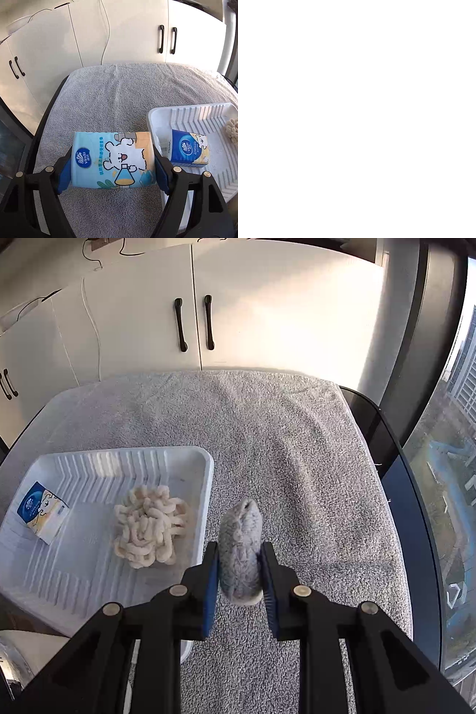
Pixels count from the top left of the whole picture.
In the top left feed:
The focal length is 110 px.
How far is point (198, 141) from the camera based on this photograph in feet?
0.476

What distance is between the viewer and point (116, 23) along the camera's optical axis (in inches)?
12.31

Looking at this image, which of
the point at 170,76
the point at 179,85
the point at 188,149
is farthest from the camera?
the point at 170,76

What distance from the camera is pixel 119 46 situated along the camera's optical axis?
39.2cm

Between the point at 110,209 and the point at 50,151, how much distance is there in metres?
0.148

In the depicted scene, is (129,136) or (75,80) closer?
(129,136)

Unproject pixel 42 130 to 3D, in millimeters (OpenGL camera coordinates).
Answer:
(-175, -27, -213)

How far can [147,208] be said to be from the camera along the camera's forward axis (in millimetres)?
116

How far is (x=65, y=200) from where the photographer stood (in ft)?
0.407

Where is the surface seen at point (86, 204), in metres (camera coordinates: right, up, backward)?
(-0.044, -0.122, -0.123)

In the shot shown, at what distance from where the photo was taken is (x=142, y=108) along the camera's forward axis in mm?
233

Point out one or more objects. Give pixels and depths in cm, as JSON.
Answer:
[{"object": "light-blue tissue pack", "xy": [113, 159], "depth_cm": 8.7}]

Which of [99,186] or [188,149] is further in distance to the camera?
[188,149]

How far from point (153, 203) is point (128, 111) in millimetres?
176

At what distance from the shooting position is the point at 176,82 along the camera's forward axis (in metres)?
0.286

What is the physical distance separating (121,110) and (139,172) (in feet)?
0.527

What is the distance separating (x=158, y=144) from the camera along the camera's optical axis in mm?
148

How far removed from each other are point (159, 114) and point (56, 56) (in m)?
0.484
